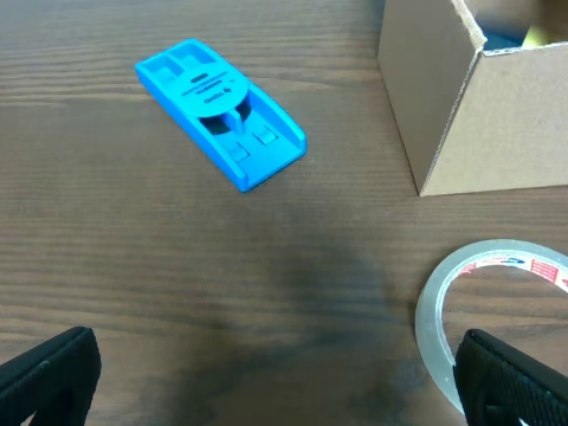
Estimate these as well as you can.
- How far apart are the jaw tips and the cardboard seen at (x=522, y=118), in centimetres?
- 16.2 cm
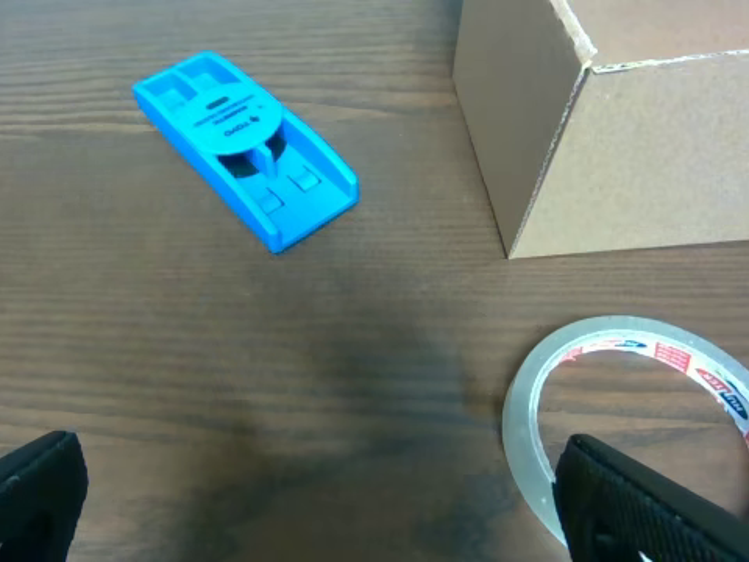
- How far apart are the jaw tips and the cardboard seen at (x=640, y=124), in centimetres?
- 15.3 cm
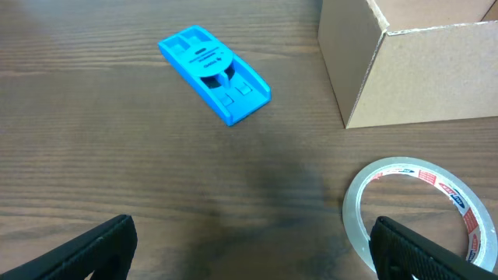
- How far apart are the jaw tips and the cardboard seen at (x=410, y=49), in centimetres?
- 14.8 cm
